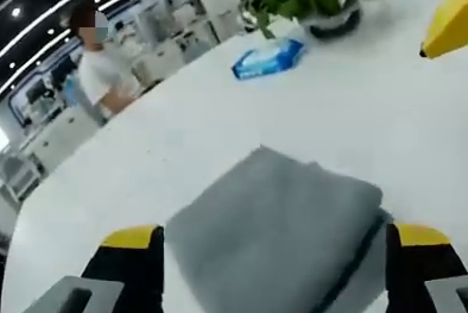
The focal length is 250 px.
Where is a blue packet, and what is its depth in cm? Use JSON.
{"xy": [277, 57], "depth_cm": 56.3}
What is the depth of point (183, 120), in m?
0.566
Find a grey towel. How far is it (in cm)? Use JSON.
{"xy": [264, 246], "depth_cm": 19.4}
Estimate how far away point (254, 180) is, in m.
0.266
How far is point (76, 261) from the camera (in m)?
0.289
